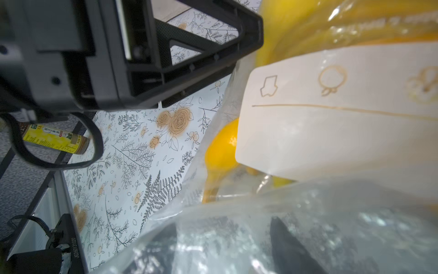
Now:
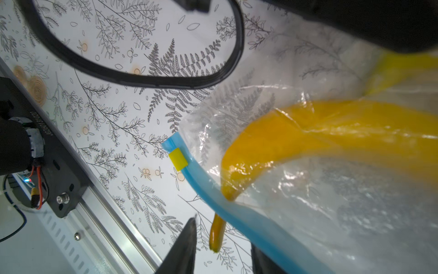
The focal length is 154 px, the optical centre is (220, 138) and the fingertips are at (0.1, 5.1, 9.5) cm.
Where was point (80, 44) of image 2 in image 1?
[112, 183]
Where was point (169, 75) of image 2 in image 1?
[155, 194]
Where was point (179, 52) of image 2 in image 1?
[162, 177]
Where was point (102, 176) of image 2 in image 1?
out of view
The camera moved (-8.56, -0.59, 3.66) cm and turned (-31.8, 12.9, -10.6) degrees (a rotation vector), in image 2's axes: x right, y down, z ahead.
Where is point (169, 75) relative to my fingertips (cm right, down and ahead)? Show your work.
Match in image 1: (155, 194)
Lens distortion: small
Without the rotation = (155, 194) rotated by (31.8, -12.9, 10.6) degrees = (108, 89)
Parallax in x = 108 − 169 = -61 px
Pixels from centre = 108 − 220 = -112 px
Depth = (focal length × move right − pixels from centre × move ahead) / parallax = (154 × (-8.56) − (-112) × 3.66) / (-61) = (-1318.24 − (-409.92)) / (-61) = -908.32 / (-61) = 14.9 cm
Right of the camera ≈ -5.0 cm
Down from the camera ≈ -5.7 cm
From the fingertips = (right, down, depth) − fingertips = (-5.0, -5.7, 14.9) − (0.1, 5.1, 9.5) = (-5.1, -10.8, 5.4) cm
If I closed now, would that point be between the fingertips? no
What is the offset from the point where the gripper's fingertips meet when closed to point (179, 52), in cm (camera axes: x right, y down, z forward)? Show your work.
Match in image 1: (162, 177)
Lens distortion: small
Without the rotation = (162, 177) rotated by (31.8, -12.9, 10.6) degrees = (115, 71)
Parallax in x = 115 − 179 = -64 px
Pixels from centre = 115 − 220 = -105 px
Depth = (focal length × move right − pixels from centre × move ahead) / parallax = (154 × (-8.56) − (-105) × 3.66) / (-64) = (-1318.24 − (-384.3)) / (-64) = -933.94 / (-64) = 14.6 cm
Right of the camera ≈ -3.9 cm
Down from the camera ≈ -7.6 cm
From the fingertips = (right, down, depth) − fingertips = (-3.9, -7.6, 14.6) − (0.1, 5.1, 9.5) = (-4.0, -12.7, 5.1) cm
If I closed now, would that point be between the fingertips? no
